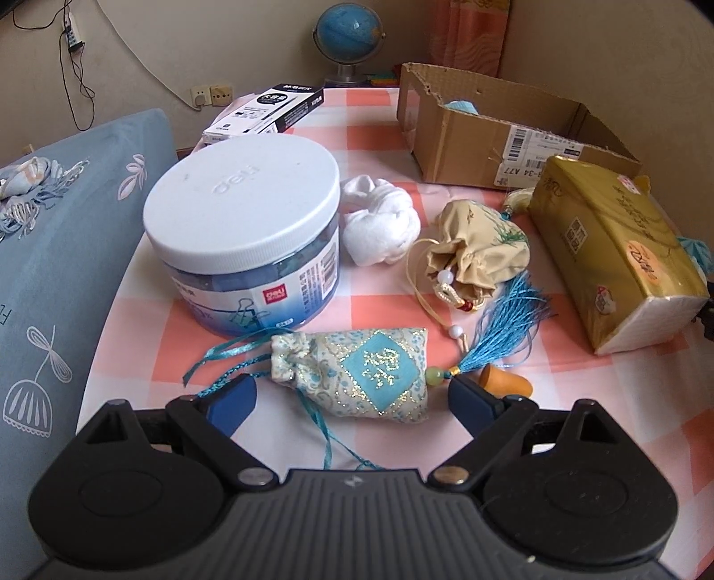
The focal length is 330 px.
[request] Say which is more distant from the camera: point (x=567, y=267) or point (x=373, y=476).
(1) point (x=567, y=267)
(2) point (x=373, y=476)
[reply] 1
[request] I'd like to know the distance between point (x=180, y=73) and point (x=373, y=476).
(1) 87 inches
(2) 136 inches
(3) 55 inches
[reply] 3
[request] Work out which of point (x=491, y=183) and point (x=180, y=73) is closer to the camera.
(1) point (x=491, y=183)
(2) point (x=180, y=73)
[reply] 1
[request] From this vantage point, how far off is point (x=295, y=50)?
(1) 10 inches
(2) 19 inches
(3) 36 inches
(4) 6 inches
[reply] 3
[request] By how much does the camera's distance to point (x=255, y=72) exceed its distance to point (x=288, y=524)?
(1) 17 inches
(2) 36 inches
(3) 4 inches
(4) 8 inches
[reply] 2
